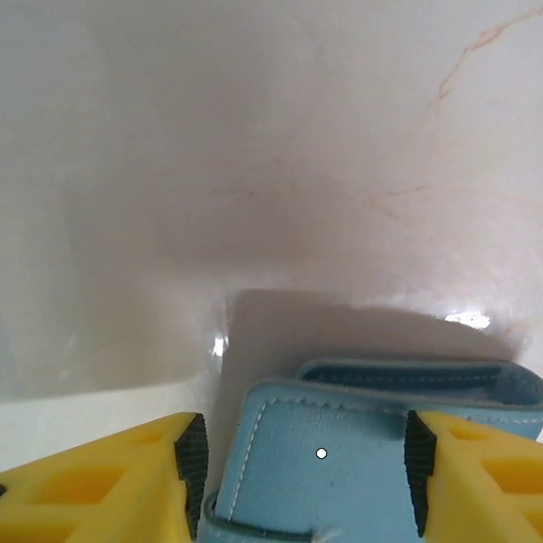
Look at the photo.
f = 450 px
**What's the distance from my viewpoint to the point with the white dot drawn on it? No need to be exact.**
9 cm

